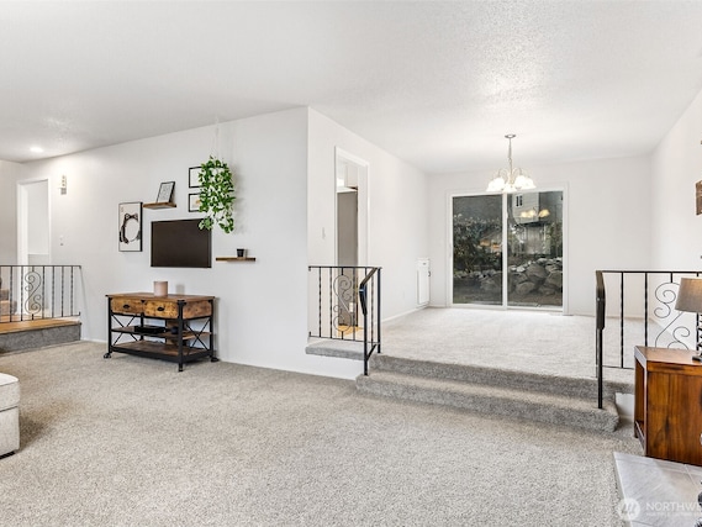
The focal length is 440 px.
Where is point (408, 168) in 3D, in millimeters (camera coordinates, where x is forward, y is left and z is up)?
(7536, -986, 1625)

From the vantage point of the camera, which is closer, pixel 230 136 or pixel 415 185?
pixel 230 136

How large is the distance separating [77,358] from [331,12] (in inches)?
190

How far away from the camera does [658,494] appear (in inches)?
78.9

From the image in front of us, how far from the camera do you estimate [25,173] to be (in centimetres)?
693

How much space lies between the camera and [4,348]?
537 centimetres

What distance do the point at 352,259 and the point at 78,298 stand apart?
13.6 ft

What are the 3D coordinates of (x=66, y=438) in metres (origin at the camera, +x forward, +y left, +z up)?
(2.91, 1.94, -1.19)

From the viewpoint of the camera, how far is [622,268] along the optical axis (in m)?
7.06

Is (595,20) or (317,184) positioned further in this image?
(317,184)

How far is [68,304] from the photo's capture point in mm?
6495

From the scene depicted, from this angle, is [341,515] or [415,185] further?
[415,185]

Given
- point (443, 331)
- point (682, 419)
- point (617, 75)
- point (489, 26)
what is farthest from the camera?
point (443, 331)

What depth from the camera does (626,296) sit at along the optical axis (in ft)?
23.6

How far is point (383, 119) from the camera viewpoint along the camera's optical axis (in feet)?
16.4

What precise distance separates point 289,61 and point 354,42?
0.59 m

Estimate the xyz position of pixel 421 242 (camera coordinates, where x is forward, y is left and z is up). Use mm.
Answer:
(8153, -1293, 389)

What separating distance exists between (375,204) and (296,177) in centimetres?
190

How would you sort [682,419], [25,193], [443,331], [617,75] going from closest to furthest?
[682,419] → [617,75] → [443,331] → [25,193]

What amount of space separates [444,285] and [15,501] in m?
7.20

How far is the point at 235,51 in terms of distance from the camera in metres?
3.26

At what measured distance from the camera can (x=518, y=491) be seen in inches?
91.9

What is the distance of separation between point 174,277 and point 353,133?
292 cm
